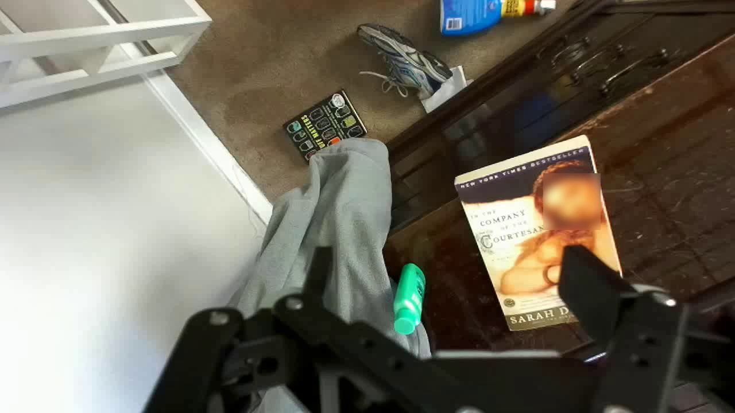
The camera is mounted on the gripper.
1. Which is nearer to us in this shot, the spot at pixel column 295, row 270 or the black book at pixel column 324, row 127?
The spot at pixel column 295, row 270
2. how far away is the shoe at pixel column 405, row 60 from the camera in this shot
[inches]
About 40.4 inches
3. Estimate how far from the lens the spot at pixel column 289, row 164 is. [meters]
About 1.259 meters
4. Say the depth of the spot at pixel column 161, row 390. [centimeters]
About 8.5 centimeters
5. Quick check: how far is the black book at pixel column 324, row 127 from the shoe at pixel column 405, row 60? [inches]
About 11.2 inches
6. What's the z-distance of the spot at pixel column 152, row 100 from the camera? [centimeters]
About 110.6 centimeters
